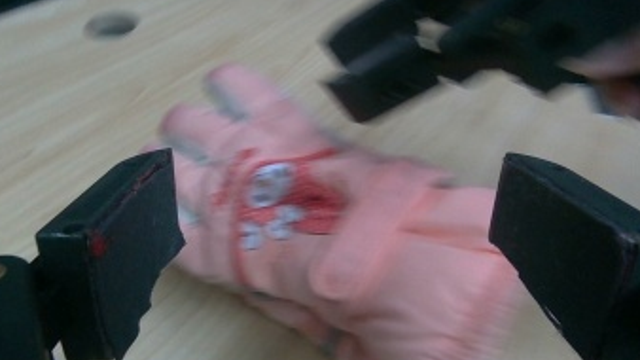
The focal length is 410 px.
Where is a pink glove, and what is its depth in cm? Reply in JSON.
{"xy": [332, 232], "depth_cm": 17.5}
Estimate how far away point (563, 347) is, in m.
0.227
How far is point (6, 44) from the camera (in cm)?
37.4
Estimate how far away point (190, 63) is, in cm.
37.8
